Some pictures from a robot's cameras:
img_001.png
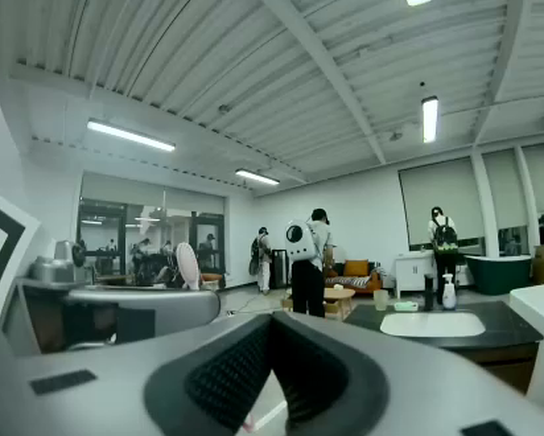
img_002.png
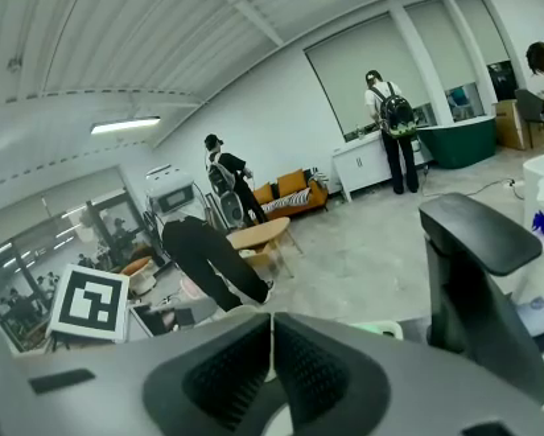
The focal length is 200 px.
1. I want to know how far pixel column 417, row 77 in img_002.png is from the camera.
2.38 meters
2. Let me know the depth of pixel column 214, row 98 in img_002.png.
3.56 meters
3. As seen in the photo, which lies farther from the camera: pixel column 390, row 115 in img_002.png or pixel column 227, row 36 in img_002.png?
Pixel column 227, row 36 in img_002.png
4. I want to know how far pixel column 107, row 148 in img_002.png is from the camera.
3.40 meters
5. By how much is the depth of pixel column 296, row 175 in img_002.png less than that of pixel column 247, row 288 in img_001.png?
1.80 meters
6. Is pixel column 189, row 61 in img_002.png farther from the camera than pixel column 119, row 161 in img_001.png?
Nope
